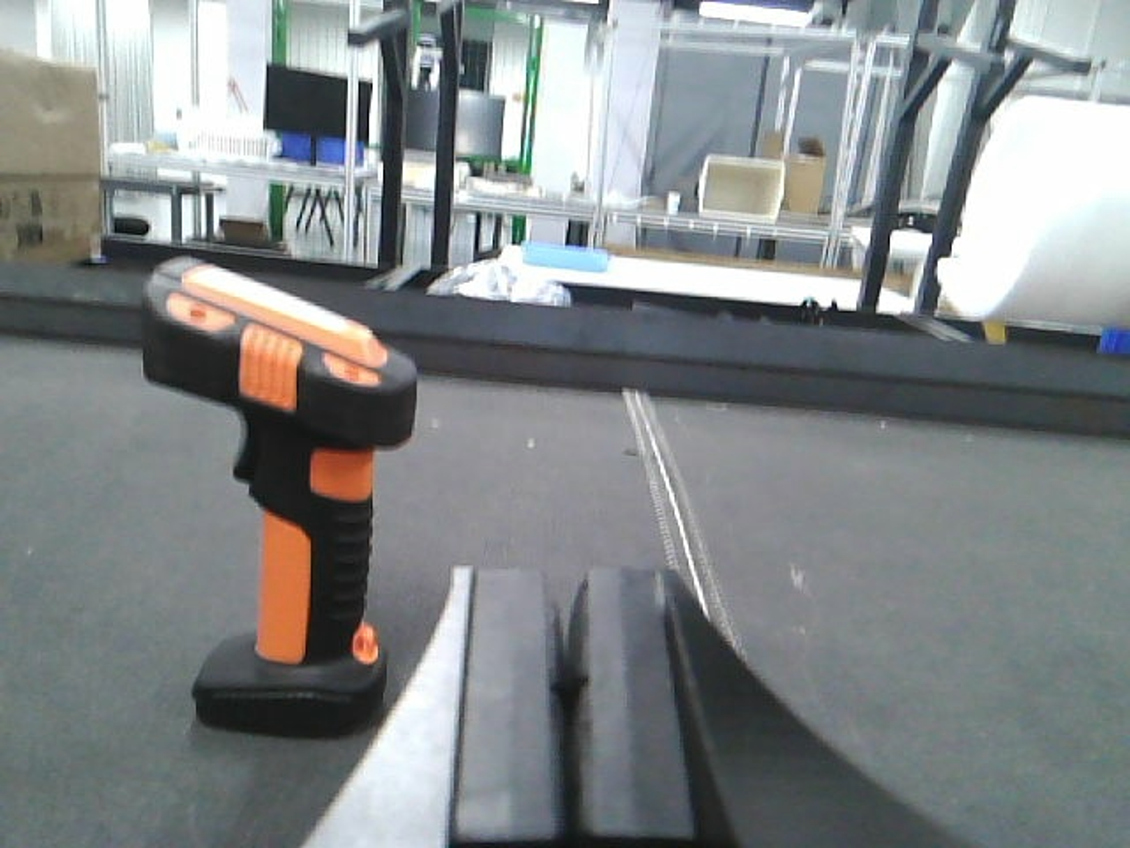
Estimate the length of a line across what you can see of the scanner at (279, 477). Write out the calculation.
Real size ≈ 18.2 cm
Opposite edges: (279, 290), (279, 730)
Apparent size = 730 - 290 = 440 px
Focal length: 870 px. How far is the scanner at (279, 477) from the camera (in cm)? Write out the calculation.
Distance = focal length * real size / apparent size = 870 * 18.2 / 440 = 36.0 cm
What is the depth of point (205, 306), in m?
0.321
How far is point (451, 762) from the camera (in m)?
0.082
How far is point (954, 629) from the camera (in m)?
0.514
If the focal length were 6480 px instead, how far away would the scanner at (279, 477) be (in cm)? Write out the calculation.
Distance = focal length * real size / apparent size = 6480 * 18.2 / 440 = 268.0 cm
